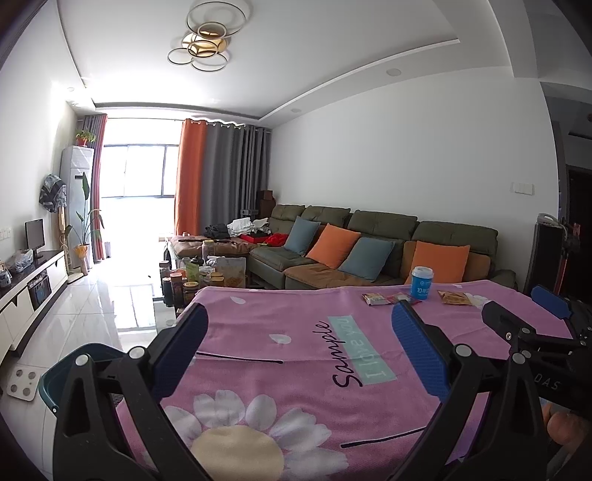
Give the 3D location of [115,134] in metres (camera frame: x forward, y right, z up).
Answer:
(2.730, -3.170, 1.846)

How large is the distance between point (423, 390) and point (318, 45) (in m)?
2.347

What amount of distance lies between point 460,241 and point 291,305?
1.473 meters

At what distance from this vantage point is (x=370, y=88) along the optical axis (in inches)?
82.11

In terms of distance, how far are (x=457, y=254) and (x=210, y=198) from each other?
3489 mm

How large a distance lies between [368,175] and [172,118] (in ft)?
10.397

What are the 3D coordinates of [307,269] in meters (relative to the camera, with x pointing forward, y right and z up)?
(1.806, 0.089, -0.233)

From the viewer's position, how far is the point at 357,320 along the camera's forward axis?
1.328 ft

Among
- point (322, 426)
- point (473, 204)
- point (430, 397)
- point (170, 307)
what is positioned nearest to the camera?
point (322, 426)

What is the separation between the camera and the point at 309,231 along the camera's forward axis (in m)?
2.387

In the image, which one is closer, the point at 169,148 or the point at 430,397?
the point at 430,397

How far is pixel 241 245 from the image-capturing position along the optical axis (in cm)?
253.0

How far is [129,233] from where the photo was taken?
341.1cm

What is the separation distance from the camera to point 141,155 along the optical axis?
3.270 m

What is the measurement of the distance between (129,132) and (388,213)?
13.736 feet

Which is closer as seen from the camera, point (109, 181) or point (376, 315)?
point (376, 315)

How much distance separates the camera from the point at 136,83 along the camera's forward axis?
1.733 meters

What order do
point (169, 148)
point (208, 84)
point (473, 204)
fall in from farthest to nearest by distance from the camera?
1. point (169, 148)
2. point (208, 84)
3. point (473, 204)

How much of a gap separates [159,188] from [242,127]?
1.904 meters

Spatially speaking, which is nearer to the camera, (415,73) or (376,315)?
(376,315)

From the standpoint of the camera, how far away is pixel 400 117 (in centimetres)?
186.9

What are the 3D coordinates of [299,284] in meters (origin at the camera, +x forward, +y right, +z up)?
(1.752, 0.029, -0.338)

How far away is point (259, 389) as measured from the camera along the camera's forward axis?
0.218 m
